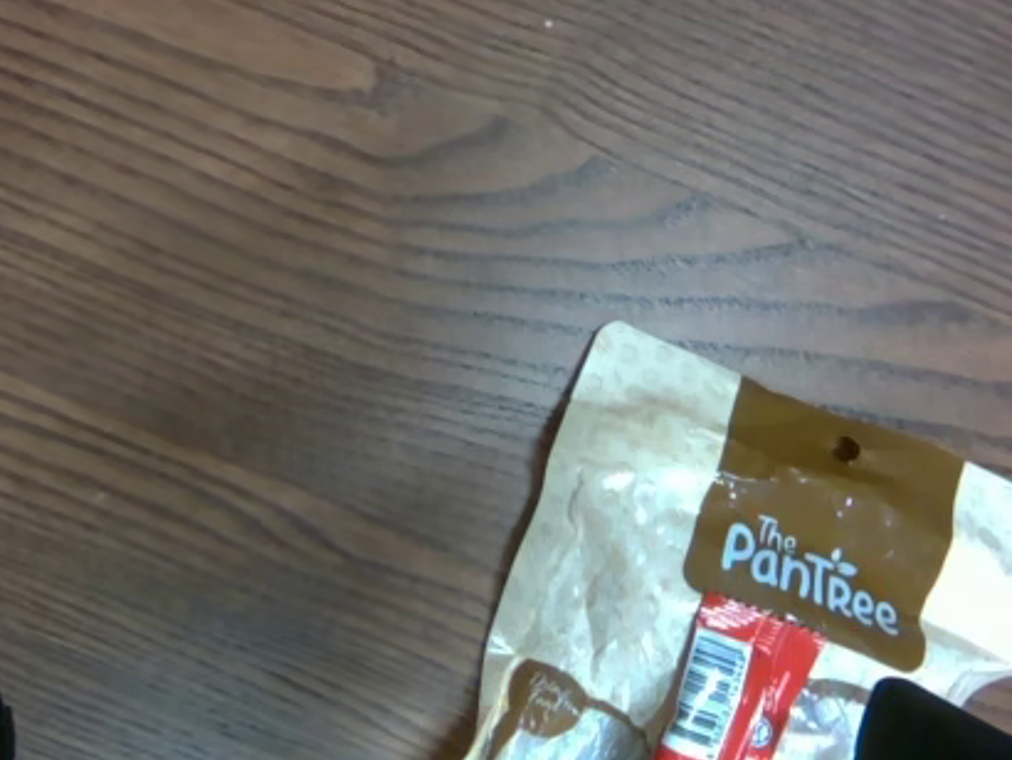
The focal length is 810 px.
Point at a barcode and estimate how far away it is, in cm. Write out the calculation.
Position in the image: (719, 657)
Edge pixels: (691, 755), (726, 636)
Span in pixels = sqrt((726 - 691)^2 + (755 - 636)^2) = 124 px
Real span ≈ 3.2 cm
Distance from the camera = focal length * real span / span in pixels = 810 * 3.2 / 124 = 20.9 cm
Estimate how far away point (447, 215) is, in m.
0.231
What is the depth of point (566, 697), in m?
0.226
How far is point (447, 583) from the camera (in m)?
0.239
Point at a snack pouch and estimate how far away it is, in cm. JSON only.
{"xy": [724, 492], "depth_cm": 21.9}
